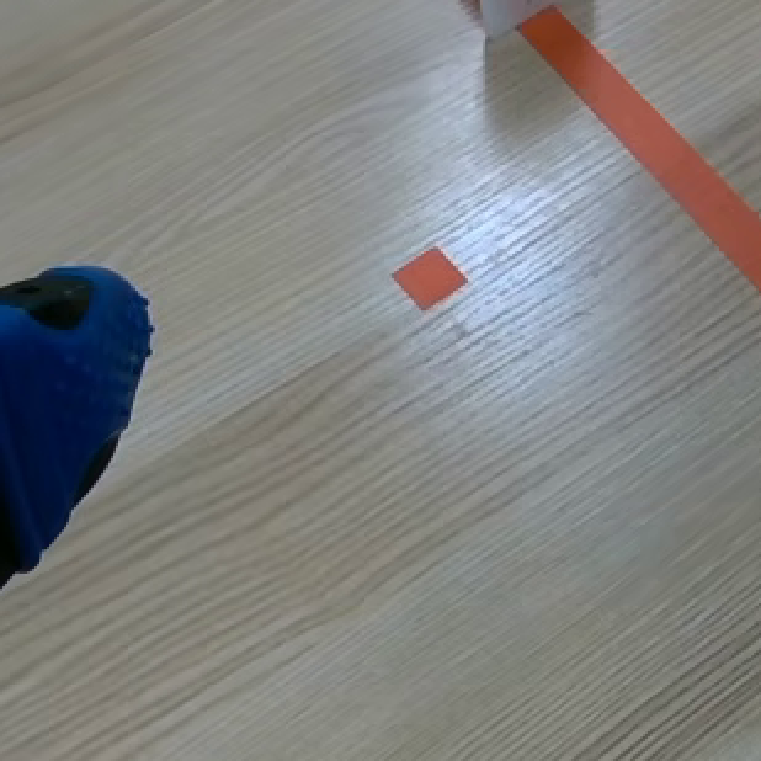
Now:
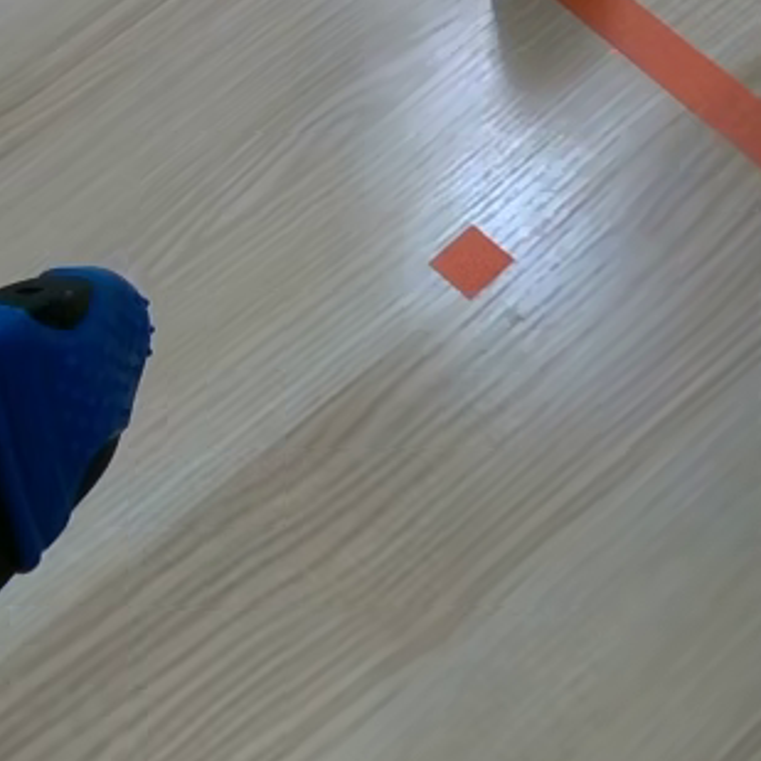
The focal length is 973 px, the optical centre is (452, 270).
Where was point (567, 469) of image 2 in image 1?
[488, 472]
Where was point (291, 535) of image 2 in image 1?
[230, 500]
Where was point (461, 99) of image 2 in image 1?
[443, 133]
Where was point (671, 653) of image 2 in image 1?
[556, 648]
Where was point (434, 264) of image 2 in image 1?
[396, 276]
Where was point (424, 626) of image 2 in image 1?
[338, 597]
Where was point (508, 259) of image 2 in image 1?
[463, 280]
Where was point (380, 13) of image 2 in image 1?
[383, 47]
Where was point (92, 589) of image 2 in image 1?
hidden
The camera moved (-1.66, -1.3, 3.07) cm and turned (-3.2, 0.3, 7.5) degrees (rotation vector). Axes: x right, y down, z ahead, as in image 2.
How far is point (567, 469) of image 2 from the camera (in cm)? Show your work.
Match in image 1: (488, 472)
Lens distortion: small
Corrected for the turn = (488, 472) rotated by (3.2, -0.3, -7.5) degrees = (505, 410)
Shift in x = 505 - 567 = -62 px
Pixels from centre = 505 - 452 = 53 px
Depth = (focal length * move right - pixels from centre * move ahead) / shift = (973 * (-1.66) - 53 * 3.07) / (-62) = (-1615.18 - 162.71) / (-62) = -1777.89 / (-62) = 28.7 cm
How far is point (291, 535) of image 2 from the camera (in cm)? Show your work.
Match in image 1: (230, 500)
Lens distortion: small
Corrected for the turn = (230, 500) rotated by (3.2, -0.3, -7.5) degrees = (255, 471)
Shift in y = 471 - 535 = -64 px
Pixels from centre = 471 - 270 = 201 px
Depth = (focal length * move down - pixels from centre * move ahead) / shift = (973 * (-1.3) - 201 * 3.07) / (-64) = (-1264.9 - 617.07) / (-64) = -1881.97 / (-64) = 29.4 cm
